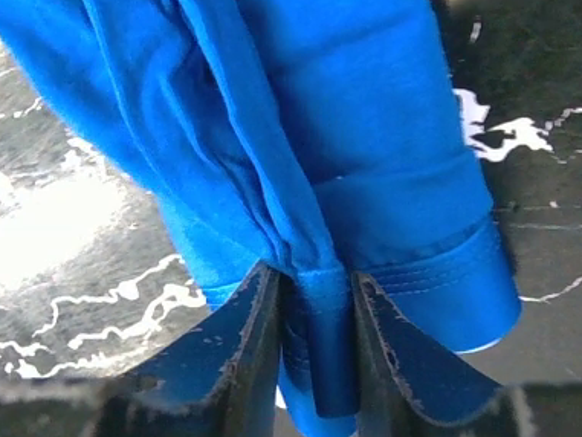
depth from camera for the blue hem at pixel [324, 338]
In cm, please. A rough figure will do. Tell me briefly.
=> Close to 12 cm.
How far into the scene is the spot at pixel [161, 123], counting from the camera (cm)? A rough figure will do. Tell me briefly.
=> Its depth is about 12 cm.
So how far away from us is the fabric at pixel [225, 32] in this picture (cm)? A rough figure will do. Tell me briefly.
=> Around 12 cm.
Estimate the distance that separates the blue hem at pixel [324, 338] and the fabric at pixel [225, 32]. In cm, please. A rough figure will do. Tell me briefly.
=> Straight line: 6 cm.
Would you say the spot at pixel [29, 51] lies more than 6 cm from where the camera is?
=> Yes
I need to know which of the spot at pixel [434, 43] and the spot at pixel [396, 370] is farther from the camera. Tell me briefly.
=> That would be the spot at pixel [434, 43].
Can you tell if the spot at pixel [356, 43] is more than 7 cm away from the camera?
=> Yes
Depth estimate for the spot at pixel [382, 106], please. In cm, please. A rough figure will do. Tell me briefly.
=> I'd estimate 13 cm.
